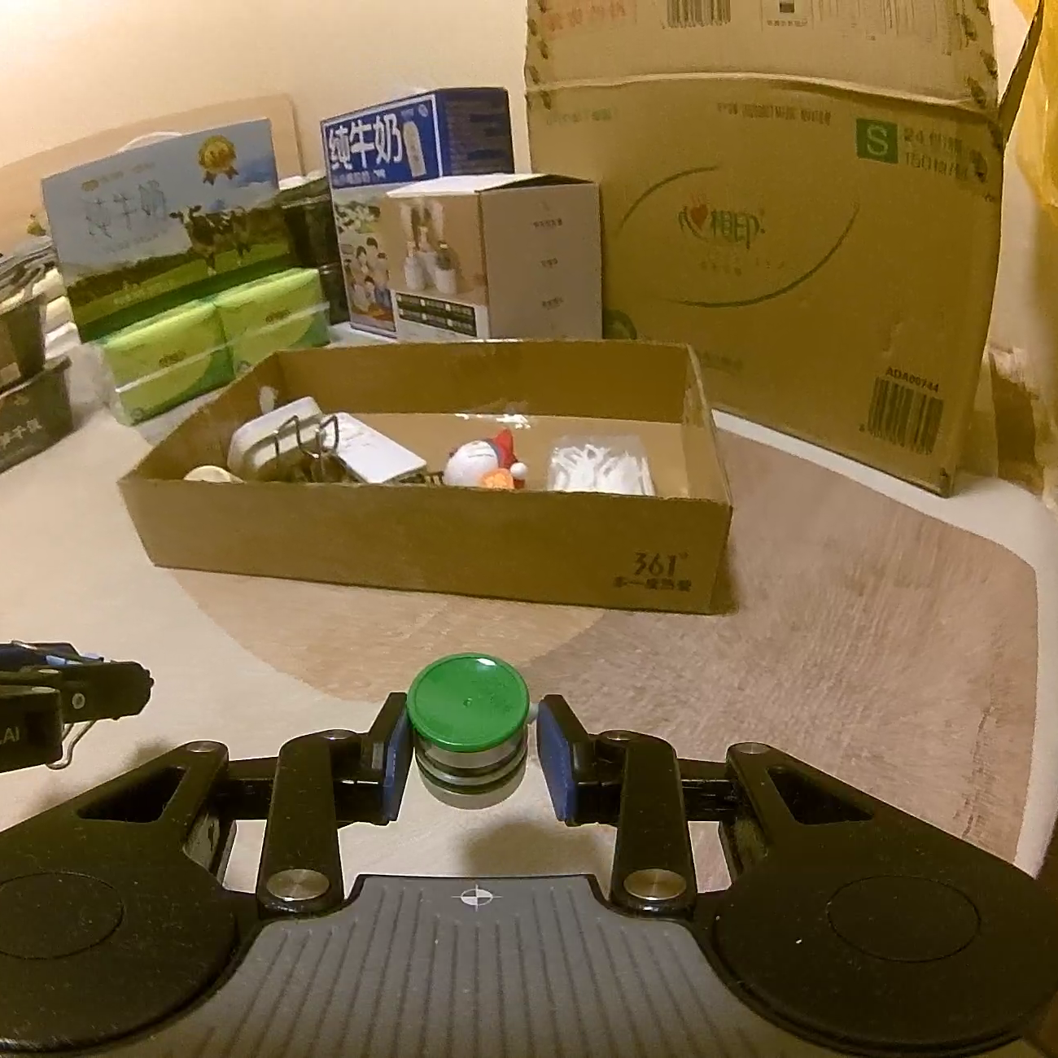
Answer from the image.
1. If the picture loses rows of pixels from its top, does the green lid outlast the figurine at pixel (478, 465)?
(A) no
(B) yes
(B)
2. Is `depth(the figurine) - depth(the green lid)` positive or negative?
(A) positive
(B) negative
(A)
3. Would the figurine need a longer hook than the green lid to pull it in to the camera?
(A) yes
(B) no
(A)
